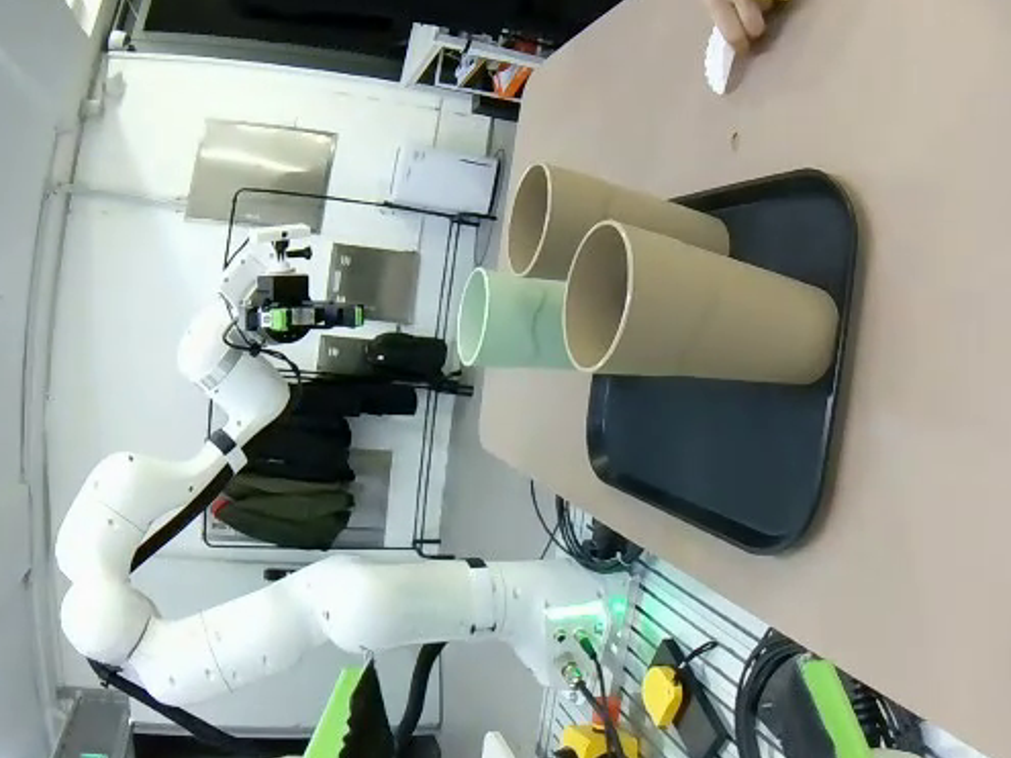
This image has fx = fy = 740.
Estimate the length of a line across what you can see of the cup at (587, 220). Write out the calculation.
Physical size ≈ 16.2 cm
Edge pixels: (509, 220), (717, 220)
Size in pixels = 717 - 509 = 208 px
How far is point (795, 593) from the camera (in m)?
0.471
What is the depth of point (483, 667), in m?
3.749
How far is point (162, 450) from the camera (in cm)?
384.3
